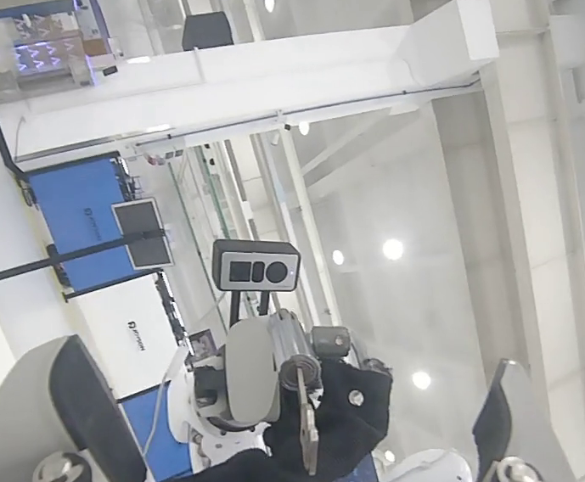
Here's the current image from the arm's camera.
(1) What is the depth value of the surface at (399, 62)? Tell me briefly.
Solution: The distance from the camera to the surface at (399, 62) is 525 centimeters.
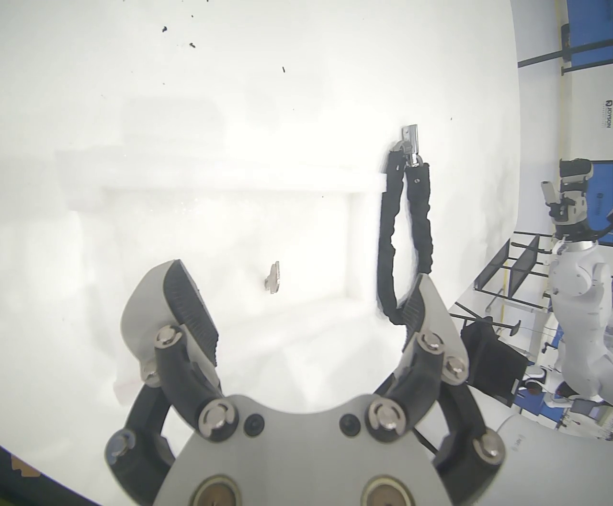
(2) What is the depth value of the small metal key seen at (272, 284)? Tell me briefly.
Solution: The distance from the camera to the small metal key seen at (272, 284) is 22 centimeters.
